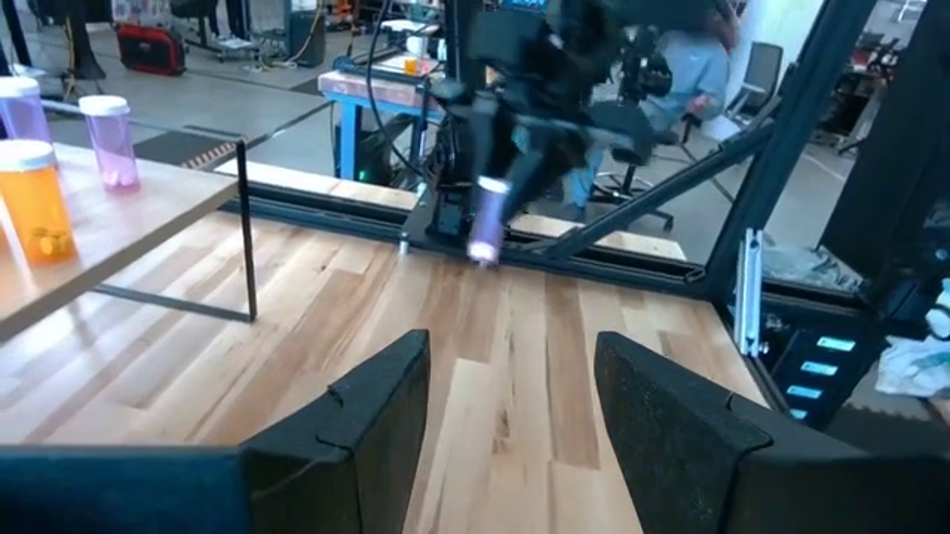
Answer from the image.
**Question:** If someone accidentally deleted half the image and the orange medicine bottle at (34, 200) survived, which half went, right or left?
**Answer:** Right.

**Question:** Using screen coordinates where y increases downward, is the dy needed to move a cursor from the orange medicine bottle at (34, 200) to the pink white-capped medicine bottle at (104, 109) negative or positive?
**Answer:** Negative.

